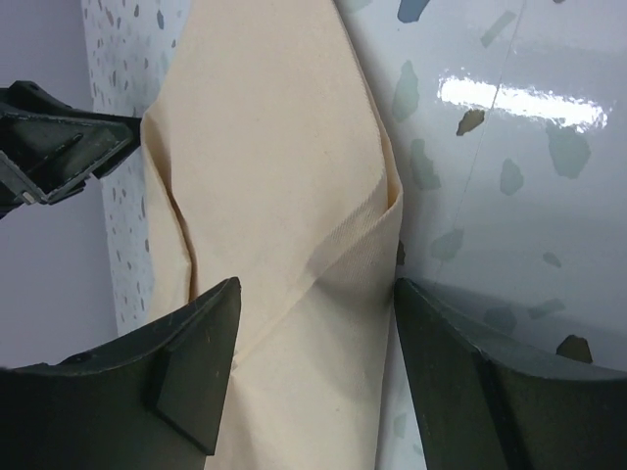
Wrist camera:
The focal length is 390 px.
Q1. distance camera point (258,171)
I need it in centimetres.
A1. 21.4 centimetres

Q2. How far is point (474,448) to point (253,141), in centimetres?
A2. 18.0 centimetres

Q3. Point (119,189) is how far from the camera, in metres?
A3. 0.496 metres

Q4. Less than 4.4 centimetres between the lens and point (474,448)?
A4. No

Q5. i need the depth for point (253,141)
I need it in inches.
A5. 8.4 inches

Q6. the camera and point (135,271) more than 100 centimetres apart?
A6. No

